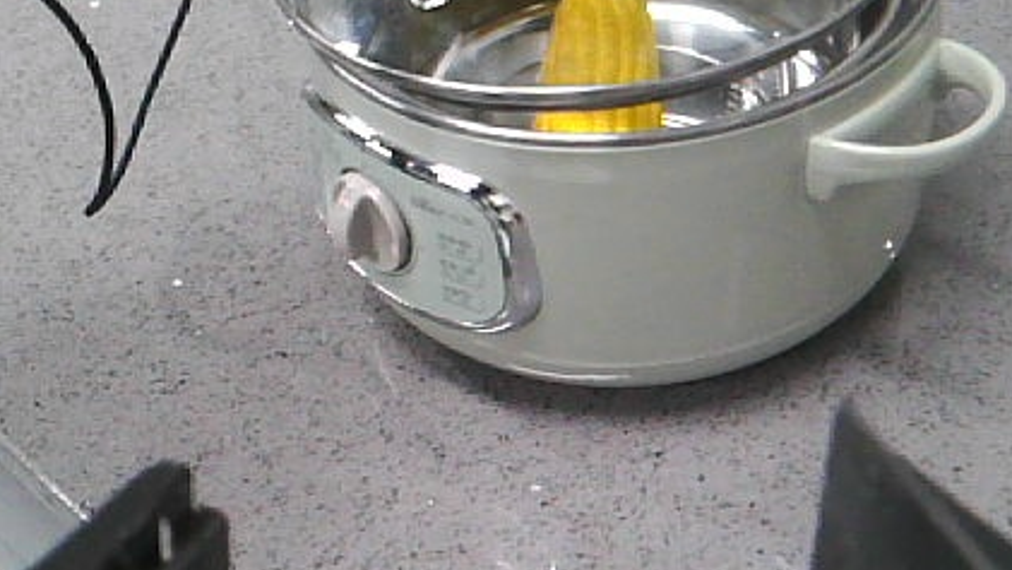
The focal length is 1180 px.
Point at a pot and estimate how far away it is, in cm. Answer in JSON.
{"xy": [681, 248], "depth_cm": 38.3}
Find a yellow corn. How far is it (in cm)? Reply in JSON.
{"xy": [602, 27], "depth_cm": 47.8}
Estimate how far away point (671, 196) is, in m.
0.37
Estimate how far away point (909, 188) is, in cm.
42.6
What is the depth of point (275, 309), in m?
0.51
